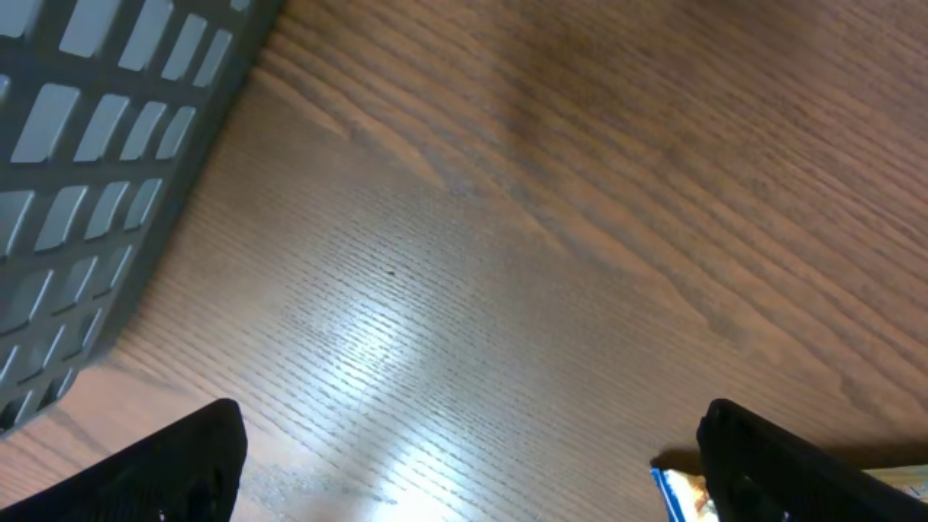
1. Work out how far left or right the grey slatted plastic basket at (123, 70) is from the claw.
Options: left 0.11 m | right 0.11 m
left 0.11 m
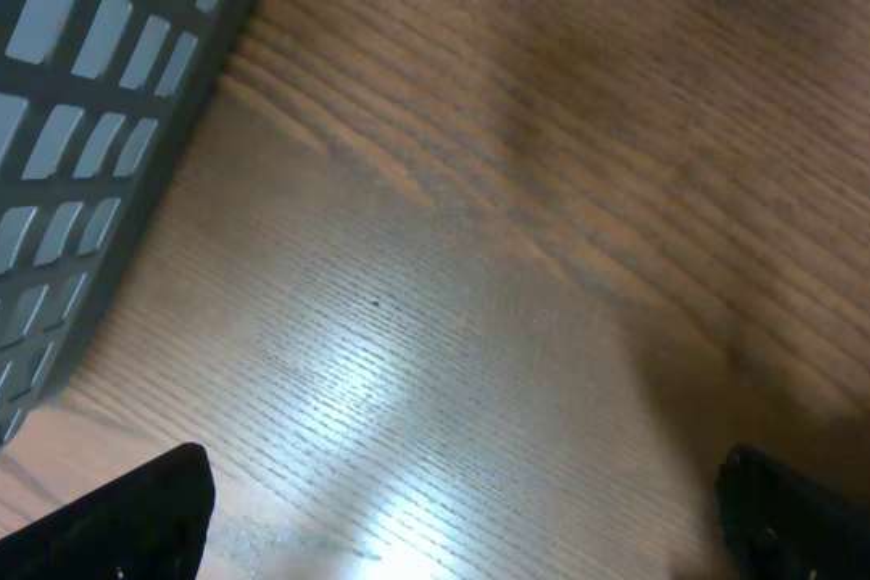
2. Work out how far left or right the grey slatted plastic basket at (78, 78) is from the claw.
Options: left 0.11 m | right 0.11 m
left 0.11 m
